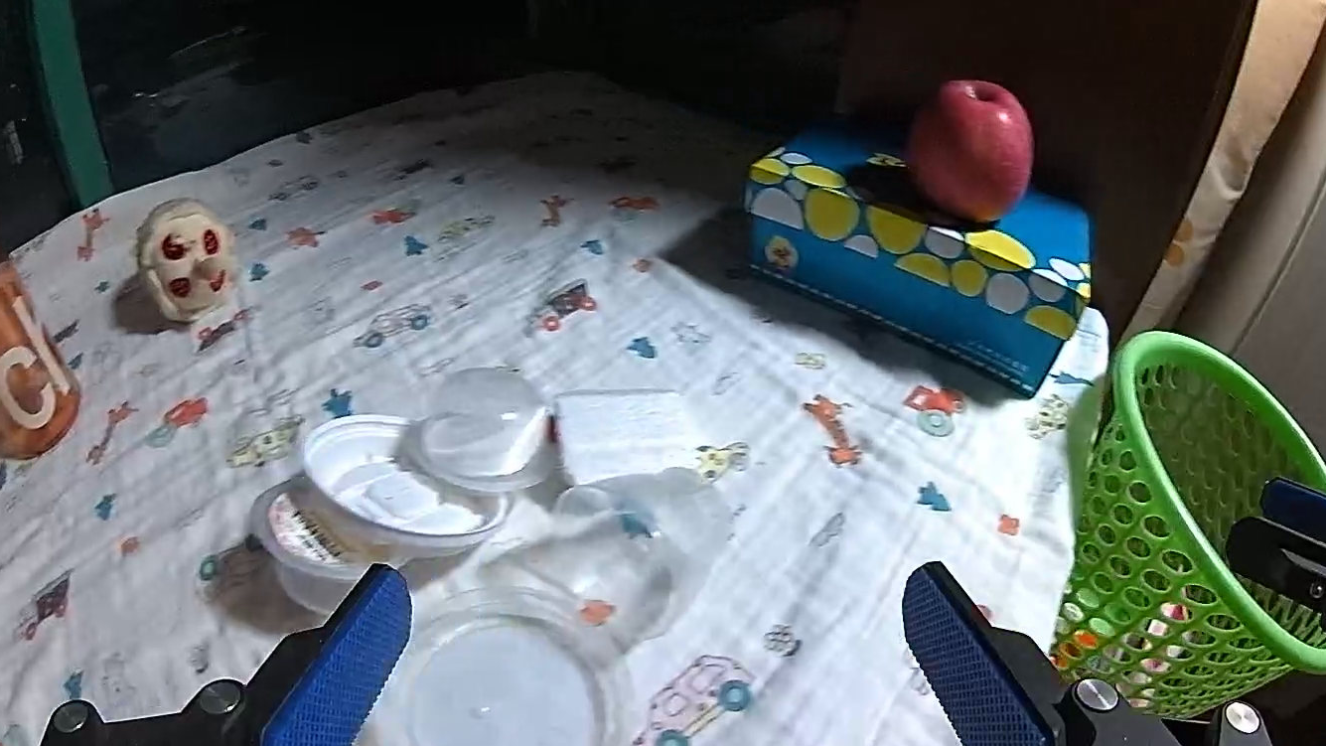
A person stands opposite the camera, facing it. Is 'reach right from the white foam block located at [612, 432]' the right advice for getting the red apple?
No.

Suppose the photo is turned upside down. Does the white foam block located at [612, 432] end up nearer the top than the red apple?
Yes.

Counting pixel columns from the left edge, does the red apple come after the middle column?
Yes.

